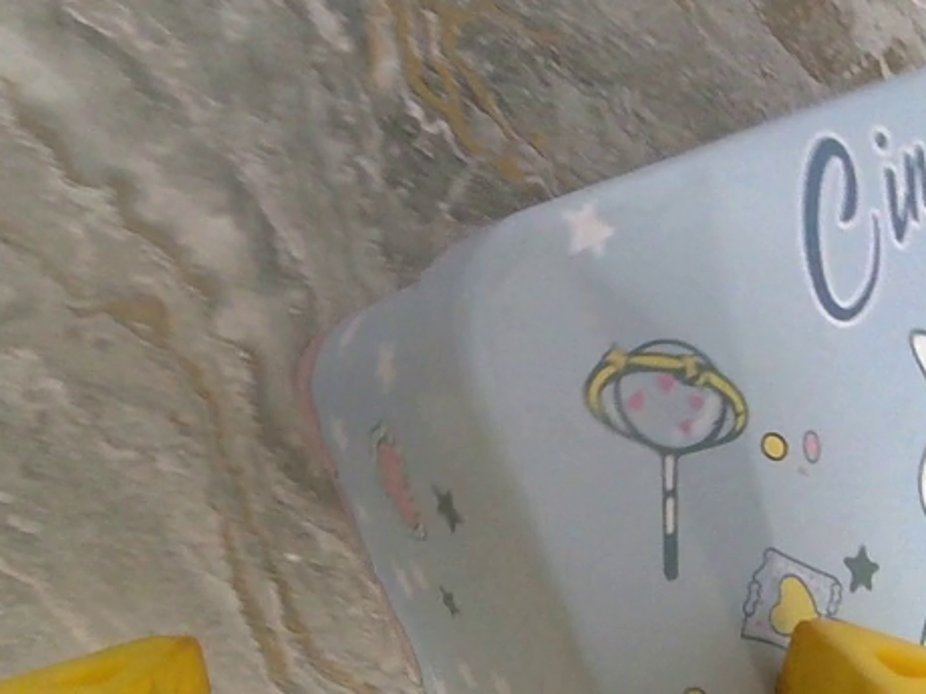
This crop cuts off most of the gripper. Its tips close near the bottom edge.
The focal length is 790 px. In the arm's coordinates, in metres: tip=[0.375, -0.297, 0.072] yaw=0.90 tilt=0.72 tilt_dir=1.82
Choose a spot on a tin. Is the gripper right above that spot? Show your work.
Tin: pixel (631, 501)
Going straight down, the gripper lands at: (490, 678)
Gap right in the picture ≈ 0.007 m
Gap up in the picture ≈ 0.021 m
Picture right, in the arm's axes = (cos(yaw), sin(yaw)) = (cos(0.90), sin(0.90)) = (0.622, 0.783)
Picture up, in the arm's axes = (-sin(yaw), cos(yaw)) = (-0.783, 0.622)
Move = gap right × picture right + gap up × picture up = 0.007 × (0.622, 0.783) + 0.021 × (-0.783, 0.622) = (-0.012, 0.019) m
Goal = tip + move = (0.375, -0.297) + (-0.012, 0.019) = (0.363, -0.278) m
Distance to move = √((-0.012)² + 0.019²) = 0.022 m
Lined up (within 0.02 m)? 0.022 ≥ 0.02, so no
